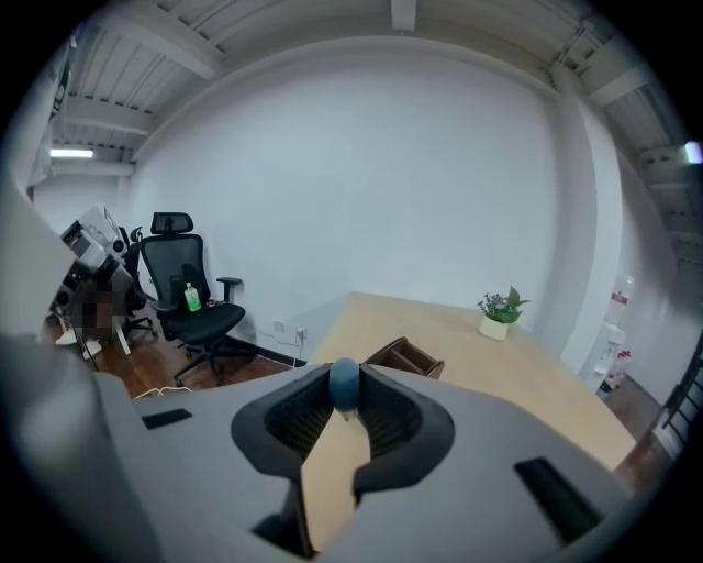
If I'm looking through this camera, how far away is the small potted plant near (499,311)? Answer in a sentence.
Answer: The range from the camera to the small potted plant near (499,311) is 20.7 inches.
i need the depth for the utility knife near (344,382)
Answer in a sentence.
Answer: In this image, the depth of the utility knife near (344,382) is roughly 3.8 inches.
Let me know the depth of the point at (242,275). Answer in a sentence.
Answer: The point at (242,275) is at a depth of 43.3 inches.
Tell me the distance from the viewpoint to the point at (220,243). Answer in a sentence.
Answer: The point at (220,243) lies at roughly 42.1 inches from the camera.
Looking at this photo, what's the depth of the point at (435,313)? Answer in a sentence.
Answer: The point at (435,313) appears at a camera distance of 30.2 inches.
